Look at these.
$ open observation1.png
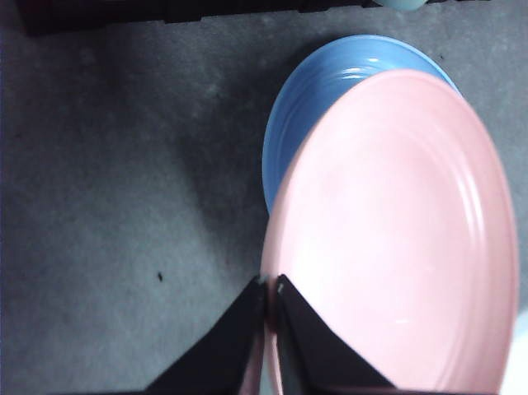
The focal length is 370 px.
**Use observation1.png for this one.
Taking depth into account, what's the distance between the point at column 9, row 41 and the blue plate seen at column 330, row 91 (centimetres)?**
20.0

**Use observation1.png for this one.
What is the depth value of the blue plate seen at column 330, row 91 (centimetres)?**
27.3

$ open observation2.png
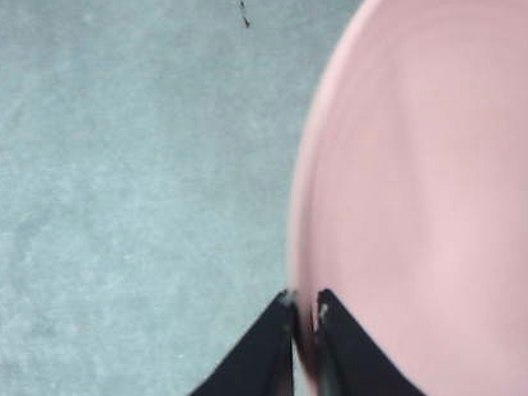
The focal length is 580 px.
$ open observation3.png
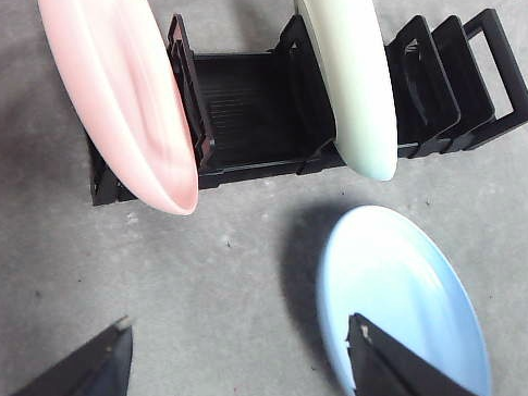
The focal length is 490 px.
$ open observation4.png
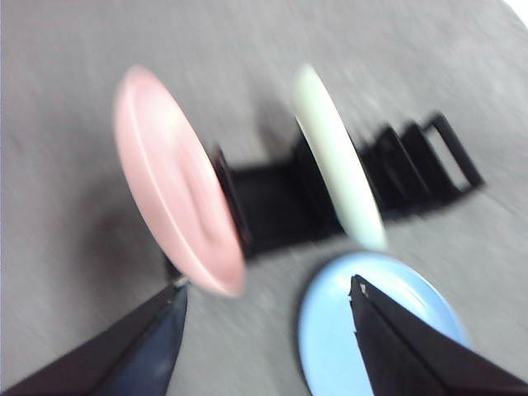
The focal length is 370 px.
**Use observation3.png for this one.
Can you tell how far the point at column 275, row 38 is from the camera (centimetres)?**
48.7

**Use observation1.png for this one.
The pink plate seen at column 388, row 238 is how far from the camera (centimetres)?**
18.1

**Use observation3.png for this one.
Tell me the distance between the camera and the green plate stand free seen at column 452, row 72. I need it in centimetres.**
48.5

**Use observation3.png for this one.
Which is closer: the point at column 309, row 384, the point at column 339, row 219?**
point at column 309, row 384

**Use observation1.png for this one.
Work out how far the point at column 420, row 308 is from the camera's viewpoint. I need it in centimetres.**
19.7

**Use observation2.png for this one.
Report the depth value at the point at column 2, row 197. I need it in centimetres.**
44.2

